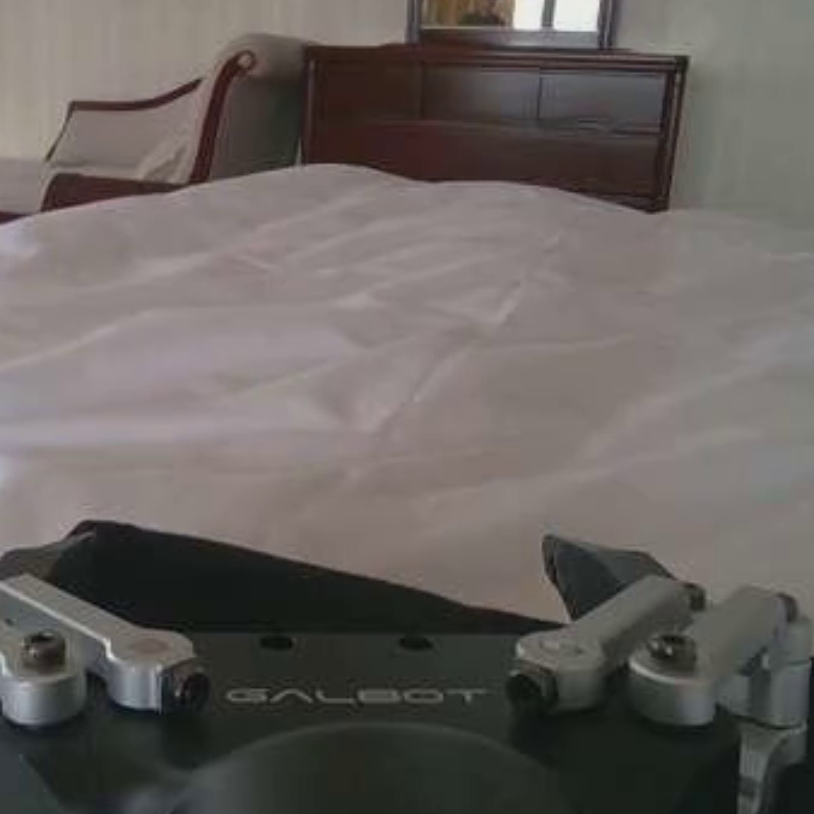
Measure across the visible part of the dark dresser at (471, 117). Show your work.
Physical span ≈ 112.6 cm
Opposite edges: (307, 105), (677, 134)
Apparent span = sqrt((677 - 307)^2 + (134 - 105)^2) = 371 px
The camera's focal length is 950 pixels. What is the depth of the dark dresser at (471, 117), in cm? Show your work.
Distance = focal length * physical span / apparent span = 950 * 112.6 / 371 = 288.3 cm
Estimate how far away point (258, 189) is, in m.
1.235
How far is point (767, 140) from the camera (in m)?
3.022
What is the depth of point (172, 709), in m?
0.125
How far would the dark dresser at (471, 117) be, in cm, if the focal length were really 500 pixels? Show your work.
Distance = focal length * physical span / apparent span = 500 * 112.6 / 371 = 151.8 cm
